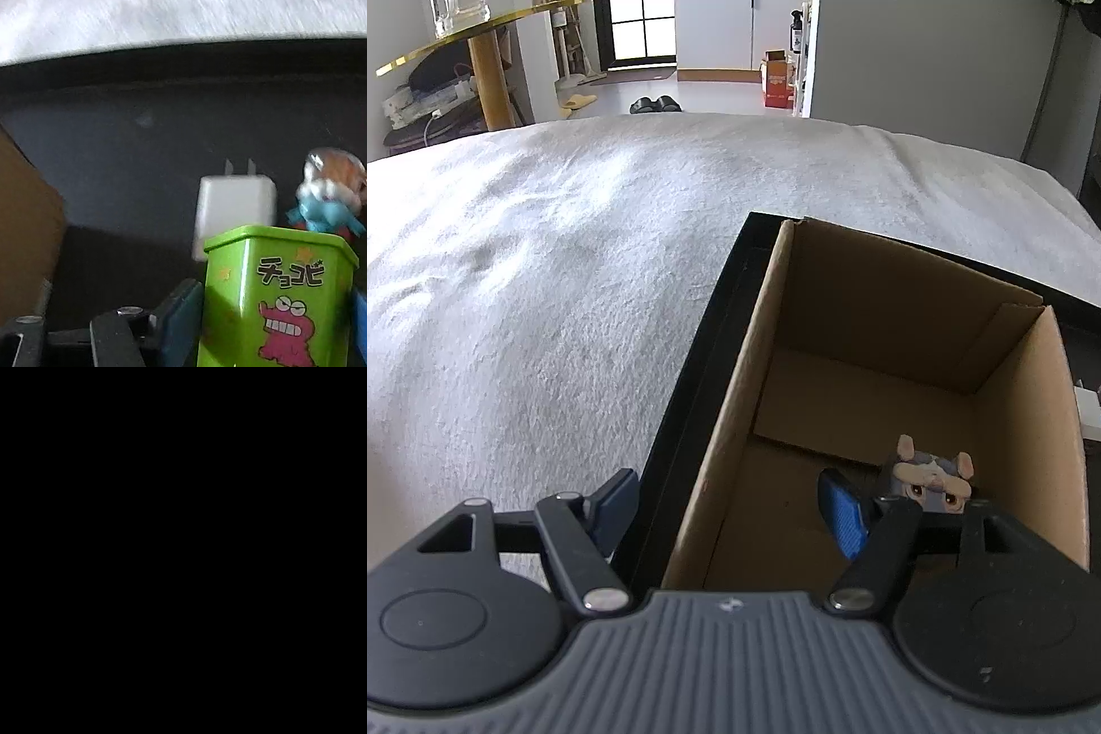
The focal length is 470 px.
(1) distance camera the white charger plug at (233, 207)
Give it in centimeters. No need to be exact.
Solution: 22
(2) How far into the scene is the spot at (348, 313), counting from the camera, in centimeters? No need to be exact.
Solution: 12
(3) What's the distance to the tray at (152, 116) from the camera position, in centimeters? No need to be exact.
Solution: 29
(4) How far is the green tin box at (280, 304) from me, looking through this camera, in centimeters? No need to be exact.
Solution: 12
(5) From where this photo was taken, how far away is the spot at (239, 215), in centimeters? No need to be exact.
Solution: 21
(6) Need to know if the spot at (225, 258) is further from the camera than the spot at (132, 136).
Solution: No
